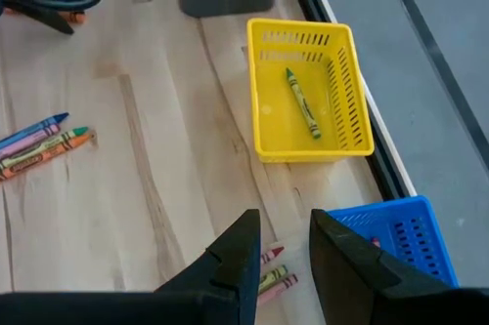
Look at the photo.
Question: Going by the image alone, is the green crayon at column 33, row 150 on the right or the left of the blue bin at column 398, row 221?
Answer: left

Question: The orange crayon at column 64, row 146 to the right of fingertips?
Answer: no

Question: If the yellow bin at column 303, row 47 marks the destination, how far should the orange crayon at column 64, row 146 travel left/right, up/down and forward/back as the camera sees it?
Answer: right 9.4 in, then up 4.6 in, then forward 2.2 in

Question: For the orange crayon at column 64, row 146 to reach the blue bin at column 398, row 221, which vertical direction in the image does it need to move?
Answer: down

Question: If the robot picked up the blue bin at column 398, row 221, which way would it have to carry it in the image to reach the green crayon at column 33, row 150, down or up?
Answer: up

